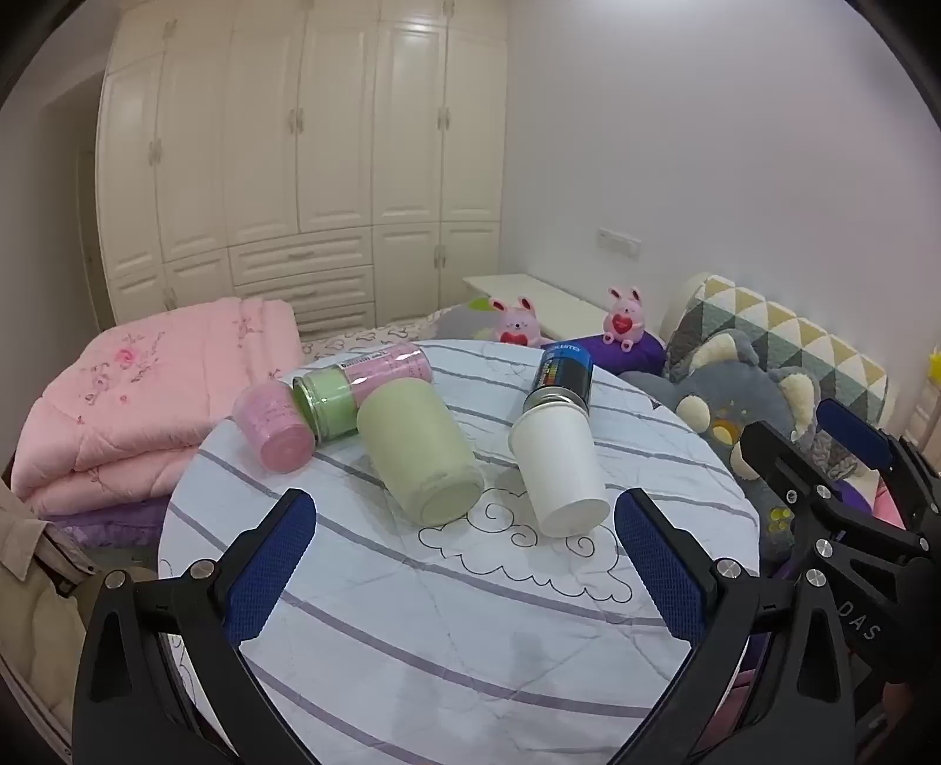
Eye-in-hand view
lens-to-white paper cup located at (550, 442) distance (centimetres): 26.1
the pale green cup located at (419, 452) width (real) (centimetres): 7.0
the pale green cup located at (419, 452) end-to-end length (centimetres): 11.9
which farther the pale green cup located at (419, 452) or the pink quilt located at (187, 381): pink quilt
